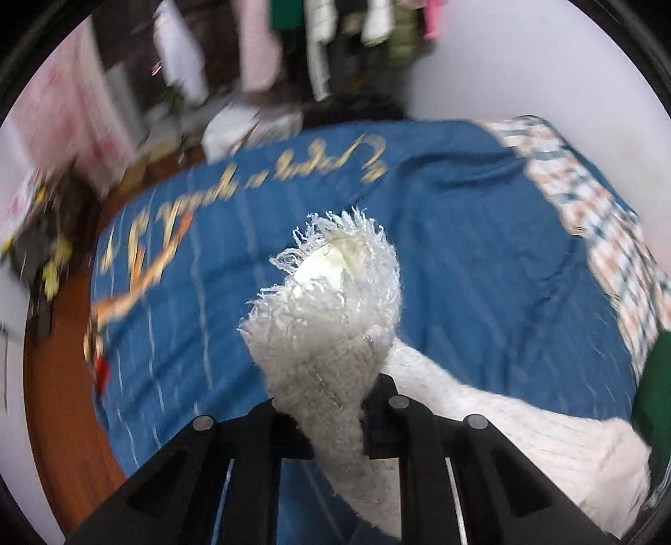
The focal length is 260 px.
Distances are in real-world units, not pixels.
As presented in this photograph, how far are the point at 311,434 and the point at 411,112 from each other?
5.232 ft

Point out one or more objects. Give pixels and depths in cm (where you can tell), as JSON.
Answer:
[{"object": "blue blanket", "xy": [461, 251], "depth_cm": 26.7}, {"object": "white sleeve", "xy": [335, 302]}, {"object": "plaid cloth", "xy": [595, 218]}]

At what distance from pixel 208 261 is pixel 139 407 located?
166mm

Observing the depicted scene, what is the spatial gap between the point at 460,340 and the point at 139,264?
36.0 cm

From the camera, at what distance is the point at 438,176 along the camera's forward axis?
0.317 meters

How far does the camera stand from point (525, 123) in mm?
461

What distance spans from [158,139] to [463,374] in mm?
1722

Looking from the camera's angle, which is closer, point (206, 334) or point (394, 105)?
point (206, 334)

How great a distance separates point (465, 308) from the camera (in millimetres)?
235

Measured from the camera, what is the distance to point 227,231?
0.262 metres

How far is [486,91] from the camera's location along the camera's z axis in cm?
73.9

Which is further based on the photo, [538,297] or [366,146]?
[366,146]

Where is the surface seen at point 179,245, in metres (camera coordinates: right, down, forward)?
(-0.178, -0.043, 0.250)

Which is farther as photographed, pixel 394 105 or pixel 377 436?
pixel 394 105

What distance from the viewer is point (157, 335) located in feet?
0.648

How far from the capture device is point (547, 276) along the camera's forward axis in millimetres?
259

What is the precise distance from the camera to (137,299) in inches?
8.37

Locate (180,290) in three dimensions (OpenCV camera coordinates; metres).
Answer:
(-0.156, 0.007, 0.222)
